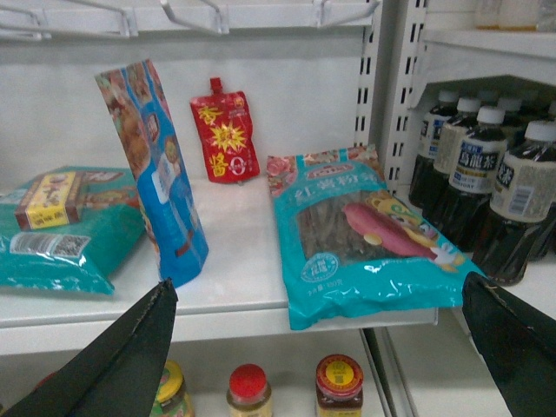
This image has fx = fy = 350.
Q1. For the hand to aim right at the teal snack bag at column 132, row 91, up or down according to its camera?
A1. up

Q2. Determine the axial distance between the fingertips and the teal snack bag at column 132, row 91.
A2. 246 millimetres

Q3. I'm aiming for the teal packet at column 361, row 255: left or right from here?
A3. right

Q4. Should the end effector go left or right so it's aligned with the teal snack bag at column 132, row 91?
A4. left

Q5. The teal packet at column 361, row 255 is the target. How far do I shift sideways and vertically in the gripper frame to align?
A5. 72 millimetres to the right and 147 millimetres down

